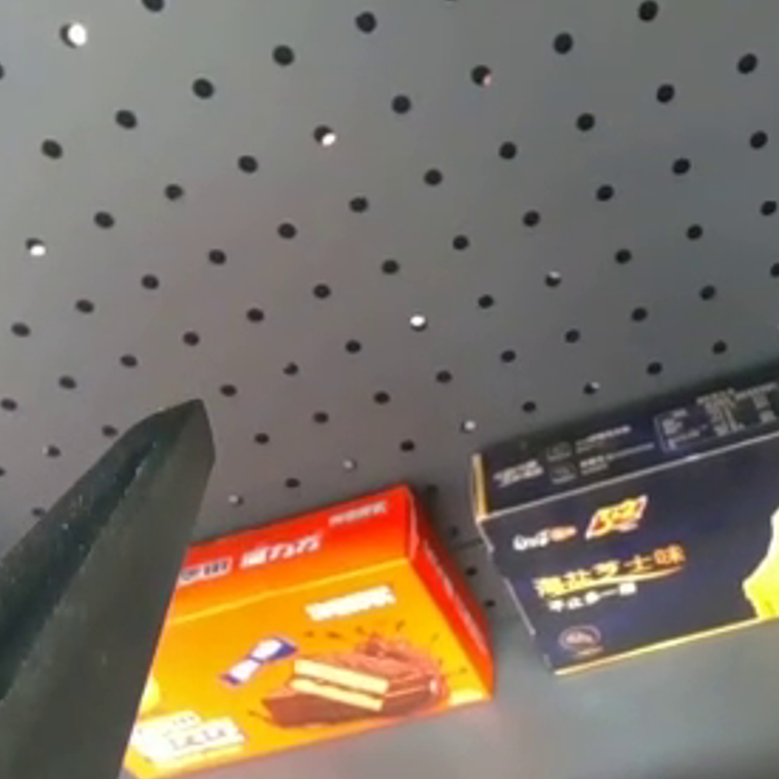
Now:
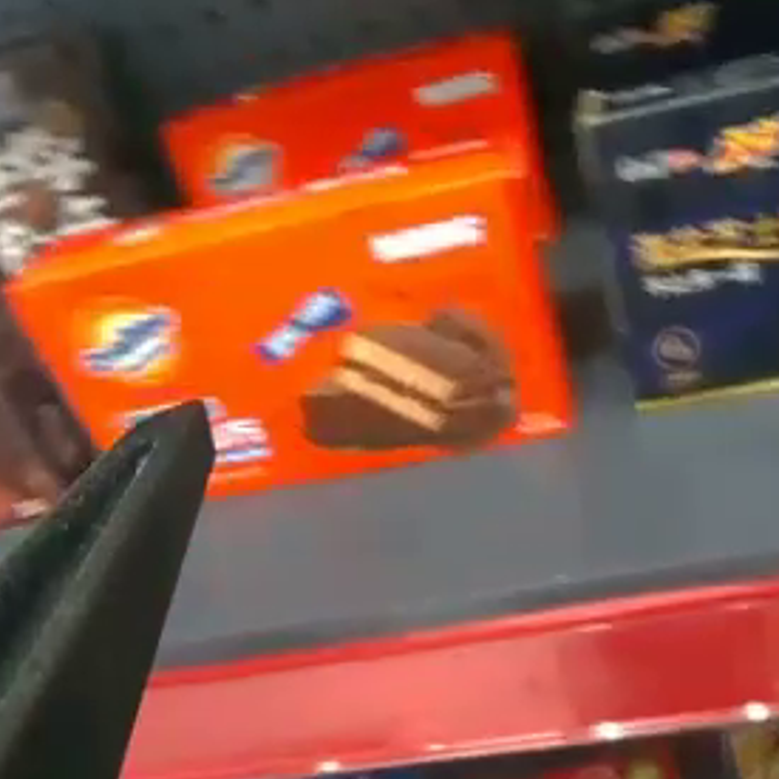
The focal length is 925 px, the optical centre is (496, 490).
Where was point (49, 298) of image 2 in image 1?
out of view
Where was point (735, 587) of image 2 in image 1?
out of view
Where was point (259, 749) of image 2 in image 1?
out of view
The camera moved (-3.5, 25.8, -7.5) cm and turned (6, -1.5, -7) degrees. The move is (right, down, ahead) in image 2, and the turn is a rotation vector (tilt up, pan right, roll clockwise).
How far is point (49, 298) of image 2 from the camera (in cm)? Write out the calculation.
In image 1: out of view, so can't triangulate
Depth by eye ≈ 30.5 cm
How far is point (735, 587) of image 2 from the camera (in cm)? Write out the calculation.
In image 1: out of view, so can't triangulate
Depth by eye ≈ 26.4 cm
